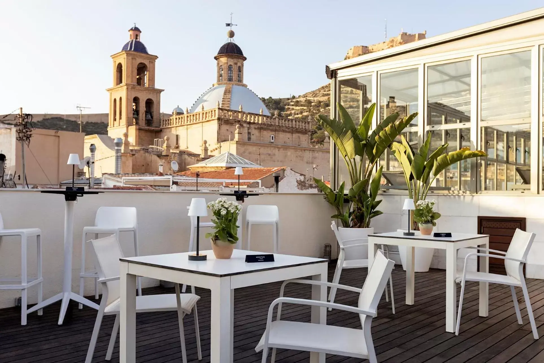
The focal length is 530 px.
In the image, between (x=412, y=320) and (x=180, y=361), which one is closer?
(x=180, y=361)

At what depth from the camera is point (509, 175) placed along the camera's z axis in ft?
25.2

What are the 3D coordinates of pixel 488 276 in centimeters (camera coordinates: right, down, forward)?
(189, 83, 462)

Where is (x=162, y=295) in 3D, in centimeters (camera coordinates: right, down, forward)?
(-76, 79, 365)

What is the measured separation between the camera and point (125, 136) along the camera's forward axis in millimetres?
34969

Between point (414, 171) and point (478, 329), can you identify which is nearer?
point (478, 329)

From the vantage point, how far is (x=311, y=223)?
28.1ft

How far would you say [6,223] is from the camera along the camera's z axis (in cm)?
523

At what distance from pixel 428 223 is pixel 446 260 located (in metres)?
0.68

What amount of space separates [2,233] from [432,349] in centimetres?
368

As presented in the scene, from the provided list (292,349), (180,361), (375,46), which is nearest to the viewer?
(292,349)

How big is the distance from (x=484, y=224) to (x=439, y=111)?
1868mm

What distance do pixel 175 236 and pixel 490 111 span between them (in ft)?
16.0

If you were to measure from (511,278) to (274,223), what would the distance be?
10.1 feet

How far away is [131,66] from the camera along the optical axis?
134 ft

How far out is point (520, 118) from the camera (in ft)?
24.7

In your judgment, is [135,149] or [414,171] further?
[135,149]

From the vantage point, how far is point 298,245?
8.34m

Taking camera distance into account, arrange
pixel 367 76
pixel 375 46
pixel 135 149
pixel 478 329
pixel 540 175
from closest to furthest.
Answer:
pixel 478 329
pixel 540 175
pixel 367 76
pixel 135 149
pixel 375 46

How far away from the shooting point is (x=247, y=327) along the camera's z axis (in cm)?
448

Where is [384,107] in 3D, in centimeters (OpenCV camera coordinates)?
(191, -125, 895)

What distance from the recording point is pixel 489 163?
7848 millimetres

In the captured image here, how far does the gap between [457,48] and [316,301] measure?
259 inches
